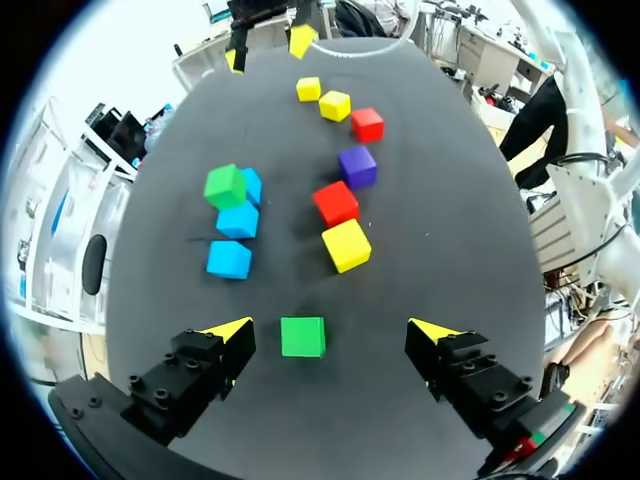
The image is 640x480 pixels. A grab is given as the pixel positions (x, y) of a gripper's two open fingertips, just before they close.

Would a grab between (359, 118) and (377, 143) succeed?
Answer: Yes

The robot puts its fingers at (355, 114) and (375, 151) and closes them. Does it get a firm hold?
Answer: Yes

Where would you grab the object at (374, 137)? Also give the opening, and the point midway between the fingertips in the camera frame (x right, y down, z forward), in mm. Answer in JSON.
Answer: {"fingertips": [[333, 131], [398, 130]], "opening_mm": 84, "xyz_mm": [46, -142, 232]}

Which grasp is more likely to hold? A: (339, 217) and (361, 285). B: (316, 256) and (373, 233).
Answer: B

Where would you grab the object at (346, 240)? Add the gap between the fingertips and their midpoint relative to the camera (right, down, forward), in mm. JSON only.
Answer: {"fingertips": [[319, 262], [373, 238]], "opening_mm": 53, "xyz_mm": [16, 5, 185]}

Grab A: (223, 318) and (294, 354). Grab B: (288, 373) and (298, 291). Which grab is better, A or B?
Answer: B

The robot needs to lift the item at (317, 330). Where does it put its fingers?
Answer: [[277, 333], [338, 335]]

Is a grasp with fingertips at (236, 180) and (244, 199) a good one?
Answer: No

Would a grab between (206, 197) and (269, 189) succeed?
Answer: Yes

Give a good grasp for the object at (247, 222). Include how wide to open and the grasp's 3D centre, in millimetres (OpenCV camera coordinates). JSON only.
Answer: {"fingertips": [[217, 237], [254, 163]], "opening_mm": 89, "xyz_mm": [-94, -47, 194]}

